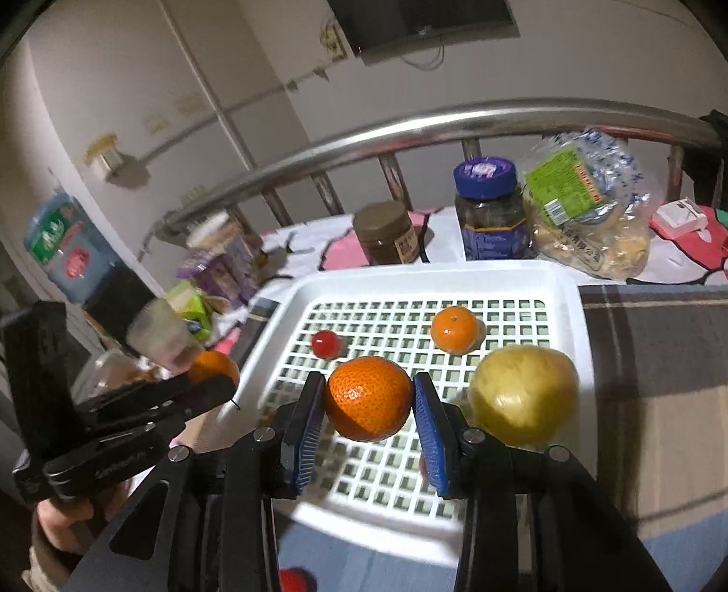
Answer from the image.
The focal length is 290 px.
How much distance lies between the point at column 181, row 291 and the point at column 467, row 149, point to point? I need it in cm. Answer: Approx. 55.3 centimetres.
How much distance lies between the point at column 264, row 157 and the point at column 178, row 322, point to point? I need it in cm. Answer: Approx. 117.9 centimetres.
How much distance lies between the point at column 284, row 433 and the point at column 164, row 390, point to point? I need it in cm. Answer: Approx. 15.1 centimetres.
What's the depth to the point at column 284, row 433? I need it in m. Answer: Approx. 0.081 metres.
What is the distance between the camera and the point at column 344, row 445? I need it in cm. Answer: Approx. 21.5 centimetres.
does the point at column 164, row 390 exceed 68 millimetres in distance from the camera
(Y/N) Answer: Y.
